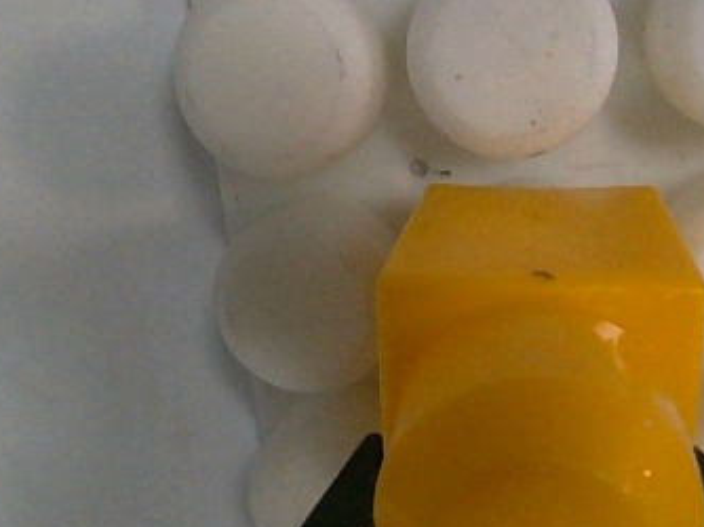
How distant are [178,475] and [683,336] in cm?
10.5

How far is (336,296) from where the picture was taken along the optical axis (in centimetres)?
11.6

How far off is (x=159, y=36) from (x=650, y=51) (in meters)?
0.073

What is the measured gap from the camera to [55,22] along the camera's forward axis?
0.136 metres

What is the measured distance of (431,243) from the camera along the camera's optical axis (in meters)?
0.088

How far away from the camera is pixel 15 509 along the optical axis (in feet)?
0.540

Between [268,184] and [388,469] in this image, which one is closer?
[388,469]

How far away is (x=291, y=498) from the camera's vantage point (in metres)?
0.127

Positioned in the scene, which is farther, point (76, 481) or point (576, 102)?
point (76, 481)

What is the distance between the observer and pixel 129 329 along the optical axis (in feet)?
0.487

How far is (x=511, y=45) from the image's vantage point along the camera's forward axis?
9.9 centimetres

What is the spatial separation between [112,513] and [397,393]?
0.320ft

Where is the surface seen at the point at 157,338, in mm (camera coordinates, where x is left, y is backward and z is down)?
(33, -148, 13)

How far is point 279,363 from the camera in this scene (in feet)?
0.393

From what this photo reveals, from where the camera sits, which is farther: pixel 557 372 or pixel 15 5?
pixel 15 5

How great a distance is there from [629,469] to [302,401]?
2.98 inches

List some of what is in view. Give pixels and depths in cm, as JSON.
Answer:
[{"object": "yellow block", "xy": [542, 426], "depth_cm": 6.5}]

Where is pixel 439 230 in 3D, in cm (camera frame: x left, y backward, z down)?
(-1.0, -9.3, -0.4)
